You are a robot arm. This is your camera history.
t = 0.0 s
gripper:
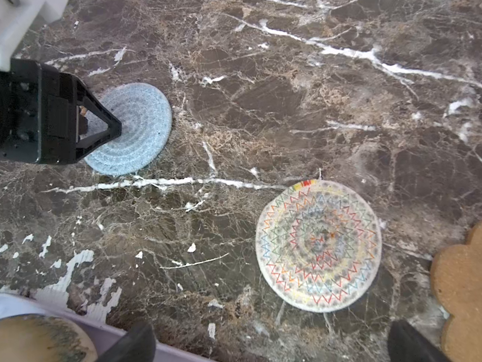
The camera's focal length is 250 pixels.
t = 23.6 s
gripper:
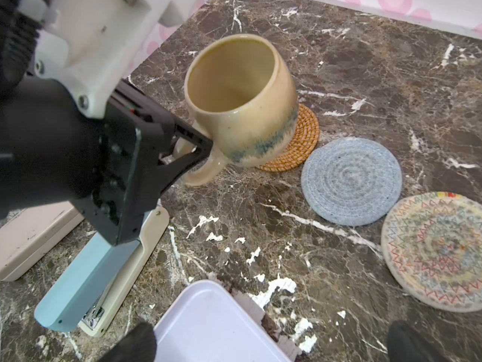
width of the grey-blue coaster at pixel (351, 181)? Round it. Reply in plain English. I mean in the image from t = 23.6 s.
I'd say 11 cm.

